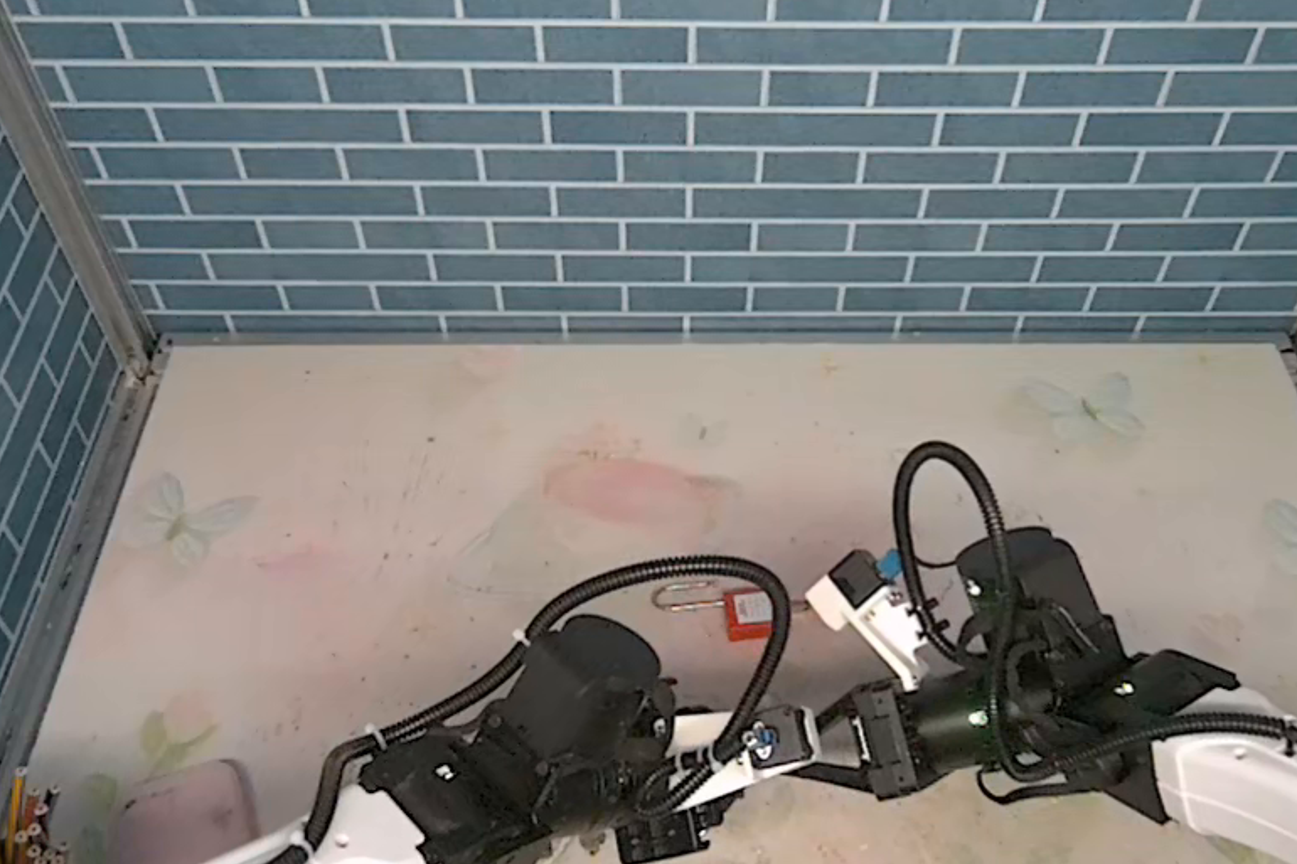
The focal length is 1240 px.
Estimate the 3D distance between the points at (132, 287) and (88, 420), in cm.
13.7
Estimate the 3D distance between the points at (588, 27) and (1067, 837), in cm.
72.9
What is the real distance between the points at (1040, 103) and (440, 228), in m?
0.55
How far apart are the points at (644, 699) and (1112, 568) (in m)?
0.58
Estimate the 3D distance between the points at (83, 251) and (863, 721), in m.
0.86
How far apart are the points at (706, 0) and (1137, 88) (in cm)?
37.7
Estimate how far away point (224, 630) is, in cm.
103.9
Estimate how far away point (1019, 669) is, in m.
0.67
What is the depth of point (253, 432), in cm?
116.9
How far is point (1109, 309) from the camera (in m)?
1.26
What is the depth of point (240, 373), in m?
1.23
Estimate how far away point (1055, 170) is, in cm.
112.3
